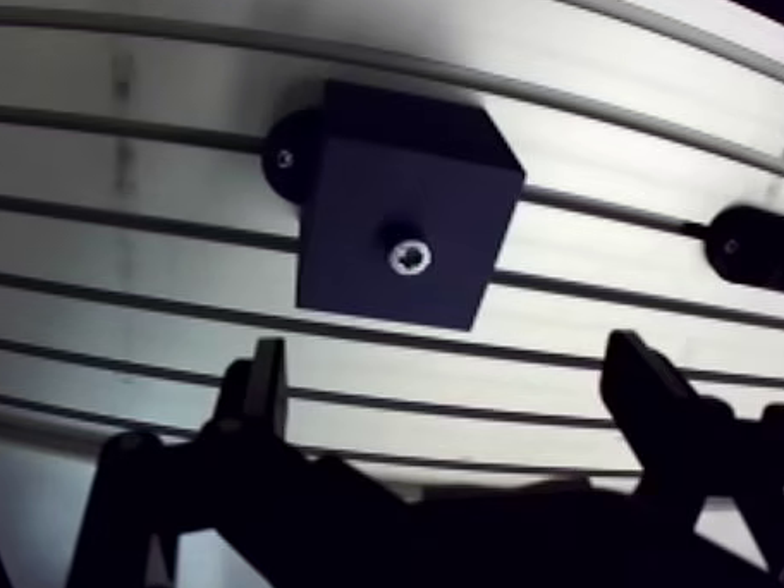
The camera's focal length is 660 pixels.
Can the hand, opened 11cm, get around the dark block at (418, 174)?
Yes.

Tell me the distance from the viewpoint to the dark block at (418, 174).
It's roughly 23.2cm from the lens.

